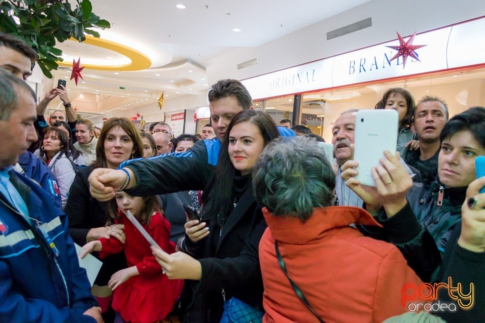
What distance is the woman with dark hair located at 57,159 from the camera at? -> Its depth is about 2.65 m.
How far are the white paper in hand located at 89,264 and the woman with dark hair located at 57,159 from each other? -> Somewhere around 1.42 m.
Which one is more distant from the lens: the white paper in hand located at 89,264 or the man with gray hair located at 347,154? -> The farther one is the man with gray hair.
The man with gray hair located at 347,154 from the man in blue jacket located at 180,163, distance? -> approx 0.82 m
